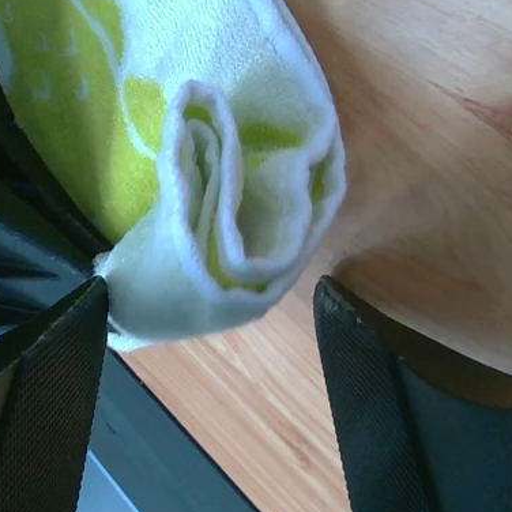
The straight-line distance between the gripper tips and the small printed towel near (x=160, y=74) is 62 mm.
